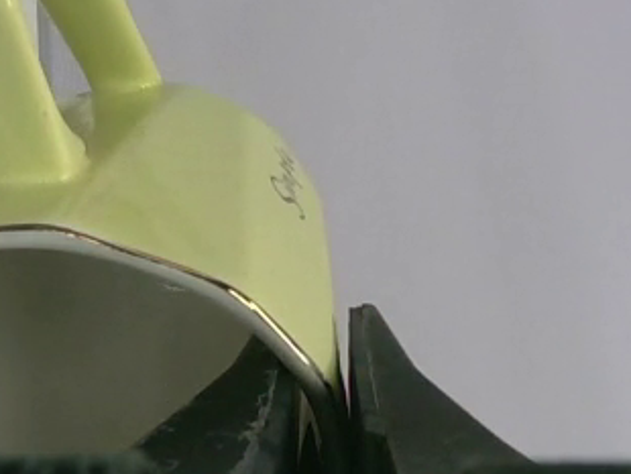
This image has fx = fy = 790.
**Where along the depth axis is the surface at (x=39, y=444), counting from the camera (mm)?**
It's 155 mm away.

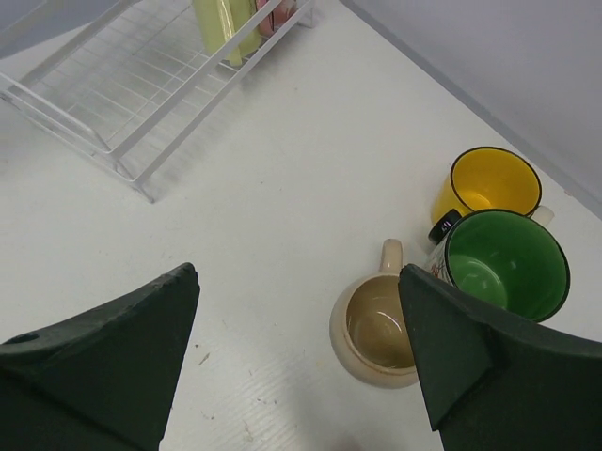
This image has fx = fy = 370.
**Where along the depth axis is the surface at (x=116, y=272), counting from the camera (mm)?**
It's 427 mm away.

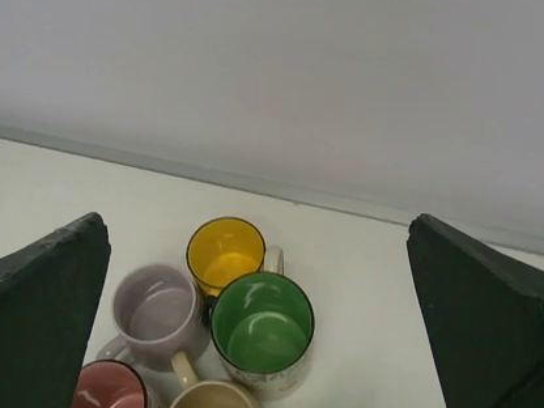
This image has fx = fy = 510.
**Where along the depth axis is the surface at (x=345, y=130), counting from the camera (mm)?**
It's 601 mm away.

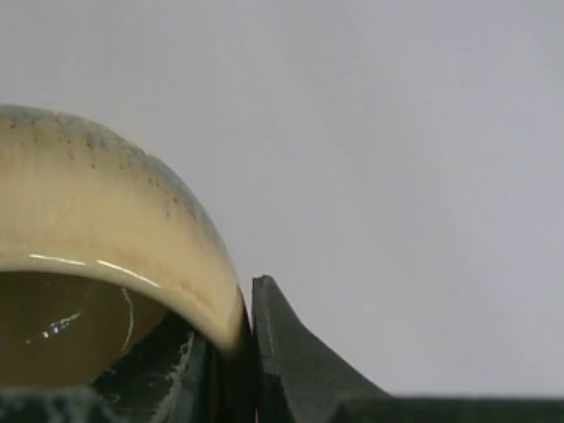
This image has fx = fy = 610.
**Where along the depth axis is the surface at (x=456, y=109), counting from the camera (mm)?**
It's 463 mm away.

